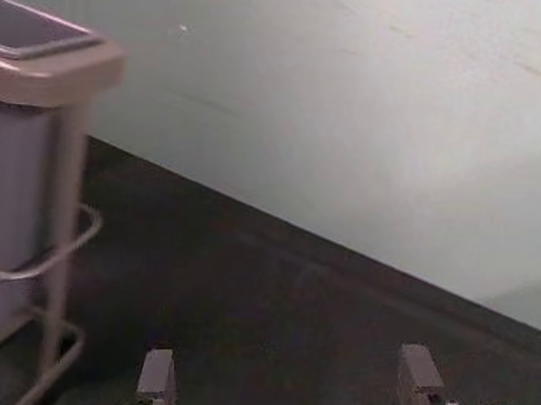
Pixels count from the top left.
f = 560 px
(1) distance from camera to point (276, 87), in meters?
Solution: 0.744
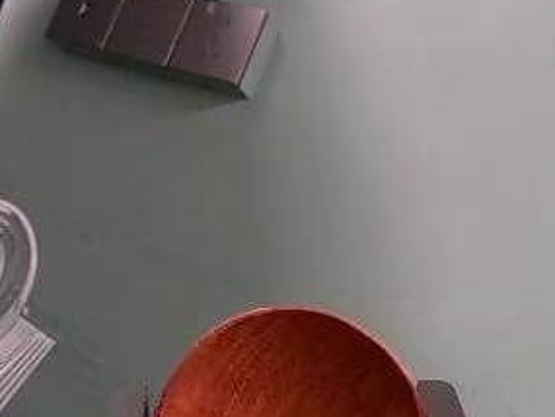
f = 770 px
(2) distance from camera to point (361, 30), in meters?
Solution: 0.761
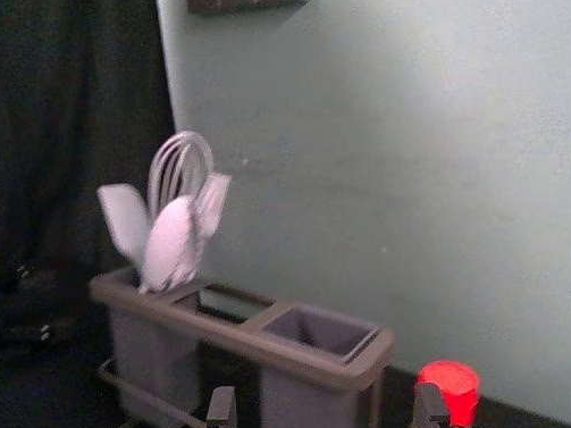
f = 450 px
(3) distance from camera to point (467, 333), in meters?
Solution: 0.779
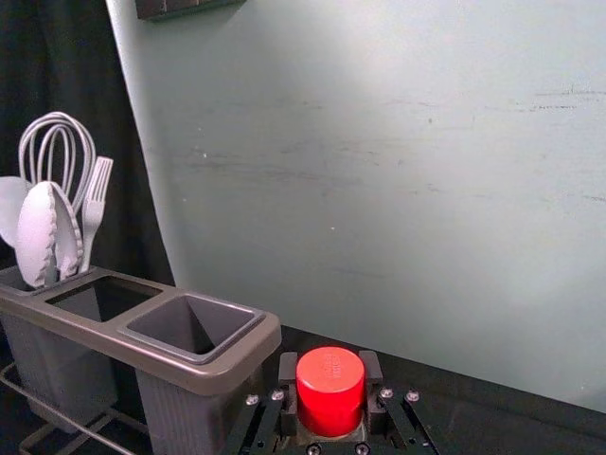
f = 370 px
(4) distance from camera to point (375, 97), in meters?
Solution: 0.643
